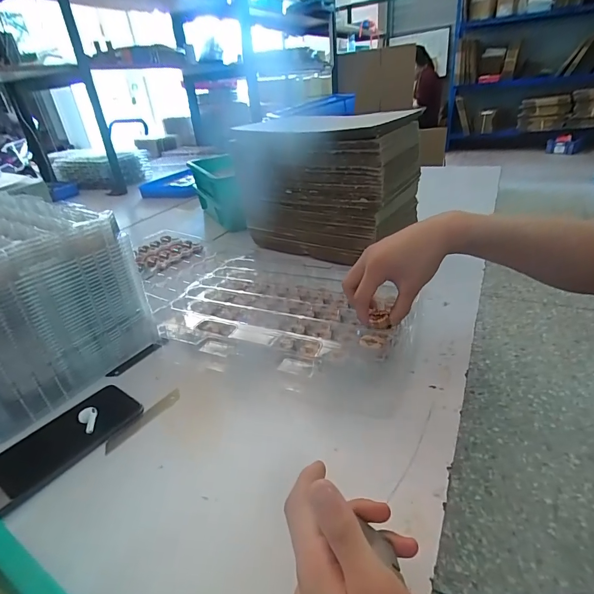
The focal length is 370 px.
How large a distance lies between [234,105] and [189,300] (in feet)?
7.573

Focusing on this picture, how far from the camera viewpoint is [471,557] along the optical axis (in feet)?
2.931

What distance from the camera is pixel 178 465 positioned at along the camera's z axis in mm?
368

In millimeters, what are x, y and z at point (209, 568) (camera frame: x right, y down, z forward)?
(-68, 210, 283)

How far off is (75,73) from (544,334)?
203.3 centimetres

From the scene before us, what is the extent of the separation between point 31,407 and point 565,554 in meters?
1.184

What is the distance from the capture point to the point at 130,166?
1587mm

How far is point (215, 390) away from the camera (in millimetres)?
455

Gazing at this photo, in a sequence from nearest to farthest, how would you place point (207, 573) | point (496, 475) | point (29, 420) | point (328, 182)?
point (207, 573) → point (29, 420) → point (328, 182) → point (496, 475)

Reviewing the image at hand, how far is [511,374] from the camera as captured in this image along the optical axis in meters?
1.424

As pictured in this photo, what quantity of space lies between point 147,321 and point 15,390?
181 mm

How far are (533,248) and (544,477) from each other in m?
1.005

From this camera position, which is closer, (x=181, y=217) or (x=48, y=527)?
(x=48, y=527)

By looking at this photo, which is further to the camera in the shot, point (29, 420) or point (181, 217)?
point (181, 217)

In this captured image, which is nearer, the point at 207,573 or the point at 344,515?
the point at 344,515

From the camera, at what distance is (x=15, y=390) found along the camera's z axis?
40.6 cm

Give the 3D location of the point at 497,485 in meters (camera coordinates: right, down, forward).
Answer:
(0.581, 0.545, 1.061)

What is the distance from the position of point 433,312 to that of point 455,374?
0.135 meters

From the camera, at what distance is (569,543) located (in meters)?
0.917

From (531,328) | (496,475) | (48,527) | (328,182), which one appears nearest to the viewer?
(48,527)

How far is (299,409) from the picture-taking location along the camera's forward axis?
1.372 feet

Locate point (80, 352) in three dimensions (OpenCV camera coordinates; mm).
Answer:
(-276, 71, 466)

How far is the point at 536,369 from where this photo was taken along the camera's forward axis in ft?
4.690
